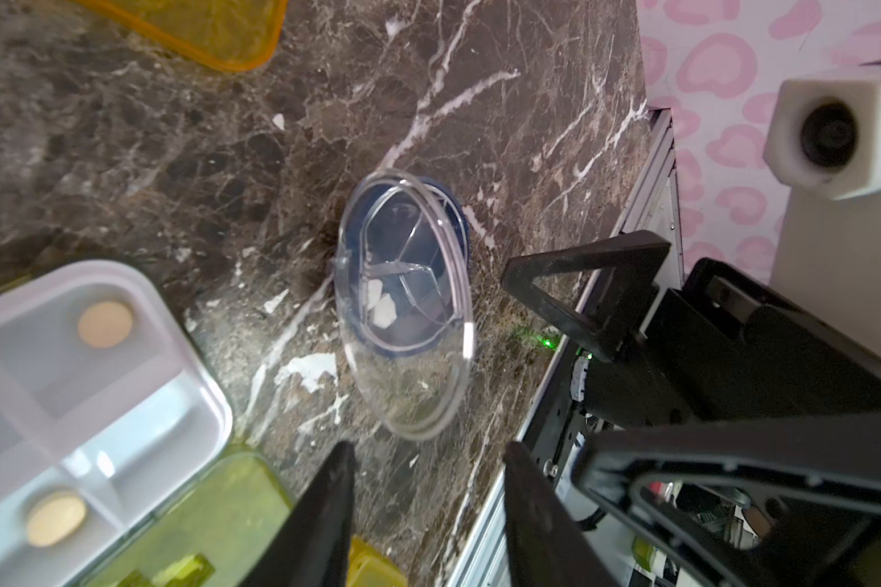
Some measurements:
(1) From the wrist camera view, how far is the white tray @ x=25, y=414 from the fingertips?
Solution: approx. 91 millimeters
